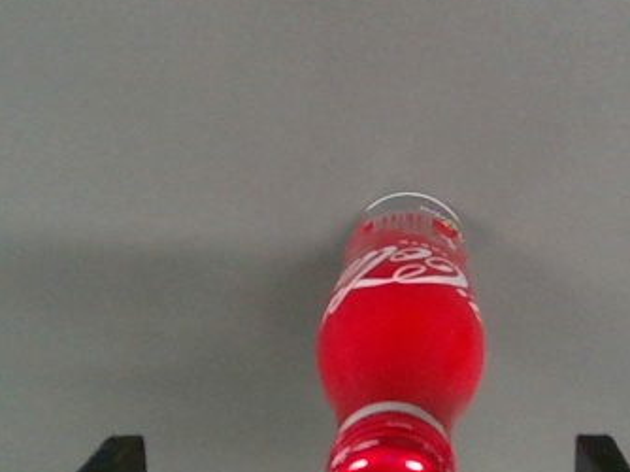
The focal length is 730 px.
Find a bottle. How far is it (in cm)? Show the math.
Location: (400, 329)
Endpoints: (321, 377), (480, 377)
Apparent size = 480 - 321 = 159 px
Actual size ~ 4.5 cm
Distance = focal length * actual size / apparent size = 730 * 4.5 / 159 = 20.7 cm
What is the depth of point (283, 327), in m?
0.337
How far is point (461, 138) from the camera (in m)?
0.316
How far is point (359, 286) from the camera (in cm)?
21.5
